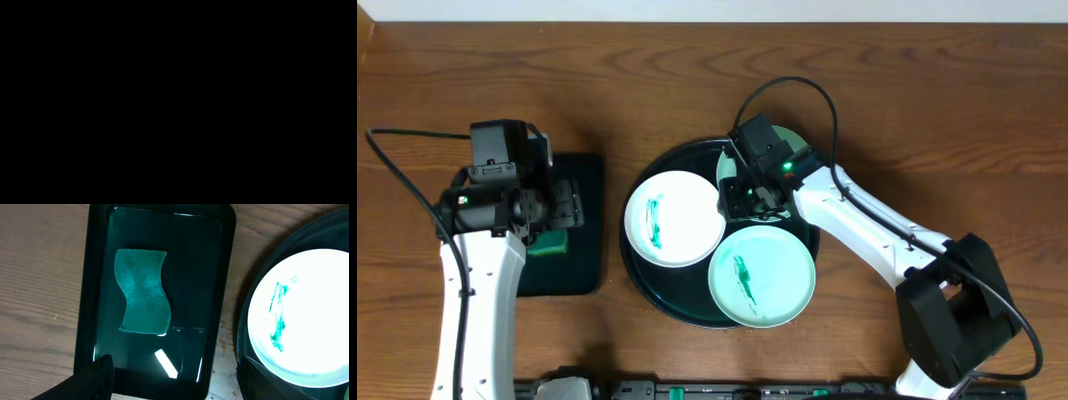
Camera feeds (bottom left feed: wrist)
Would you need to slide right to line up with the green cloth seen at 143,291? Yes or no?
No.

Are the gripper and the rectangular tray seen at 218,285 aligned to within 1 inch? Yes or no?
No.

